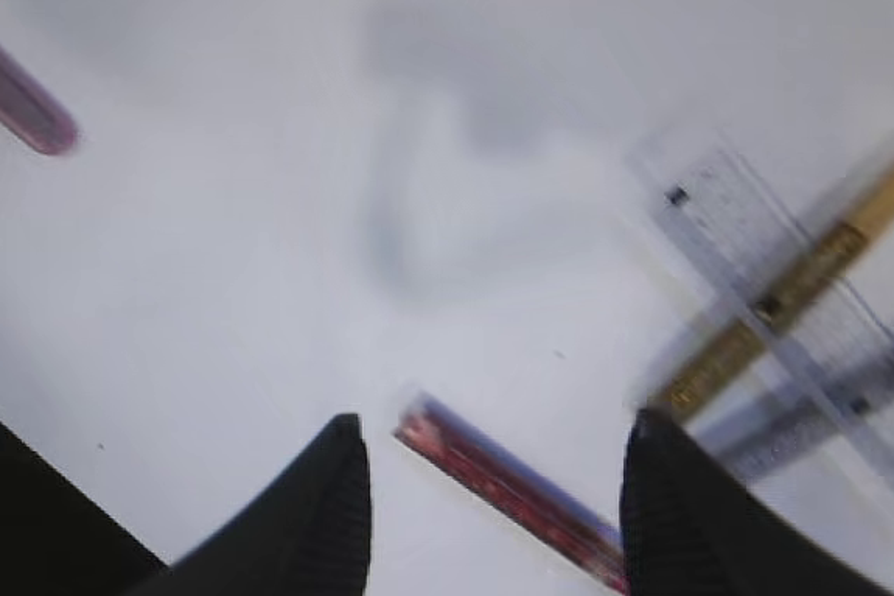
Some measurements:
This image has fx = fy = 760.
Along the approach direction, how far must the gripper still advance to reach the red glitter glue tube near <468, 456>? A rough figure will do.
~0.12 m

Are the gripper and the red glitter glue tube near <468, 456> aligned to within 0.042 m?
No

